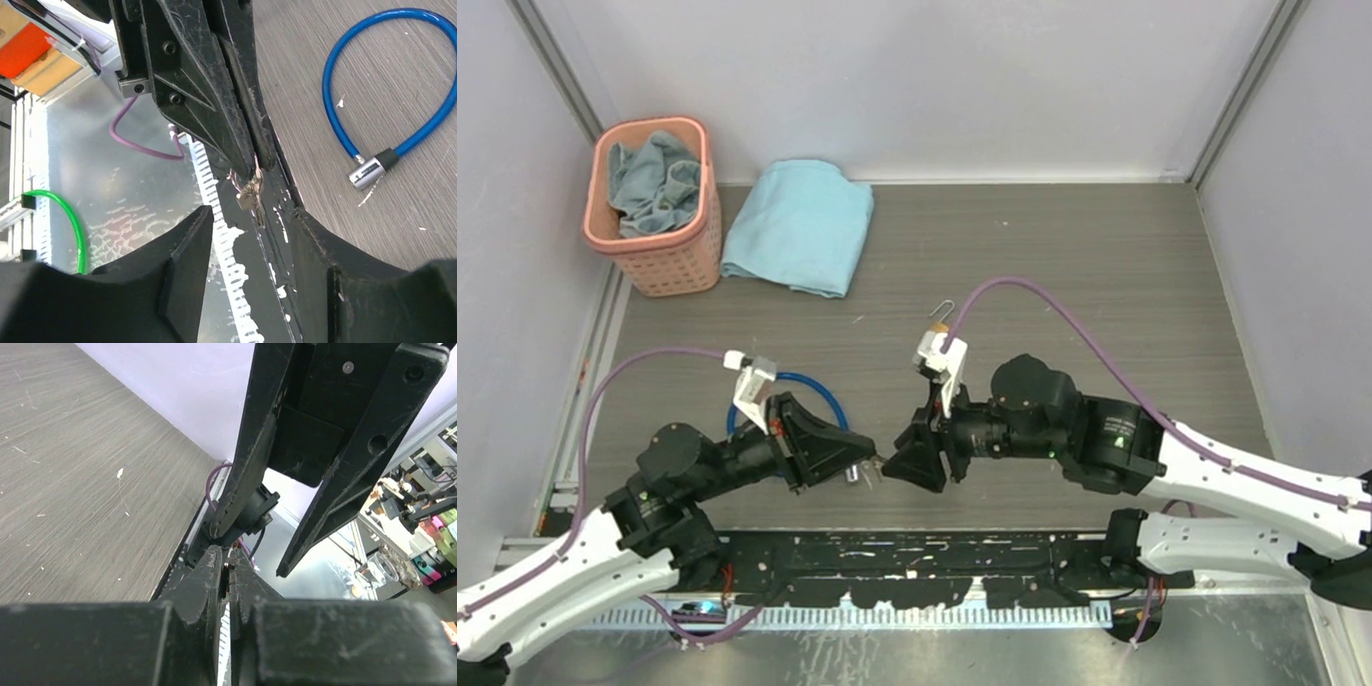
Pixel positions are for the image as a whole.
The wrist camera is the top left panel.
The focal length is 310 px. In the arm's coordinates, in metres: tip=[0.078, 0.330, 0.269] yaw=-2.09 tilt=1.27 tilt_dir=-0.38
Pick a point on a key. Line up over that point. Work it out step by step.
Key: at (249, 194)
Spot straight below the gripper: (337, 259)
Gap right in the image ≈ -0.003 m
Gap up in the image ≈ 0.011 m
Image right, in the arm's axes = (cos(yaw), sin(yaw)) = (cos(-2.09), sin(-2.09)) = (-0.496, -0.868)
Image up, in the arm's axes = (-sin(yaw), cos(yaw)) = (0.868, -0.496)
Move = gap right · image right + gap up · image up = -0.003 · (-0.496, -0.868) + 0.011 · (0.868, -0.496) = (0.011, -0.003) m
Goal = tip + move = (0.078, 0.330) + (0.011, -0.003) = (0.089, 0.327) m
Length of the move = √(0.011² + (-0.003)²) = 0.011 m
Lined up already (within 0.02 m)? 0.011 < 0.02, so yes
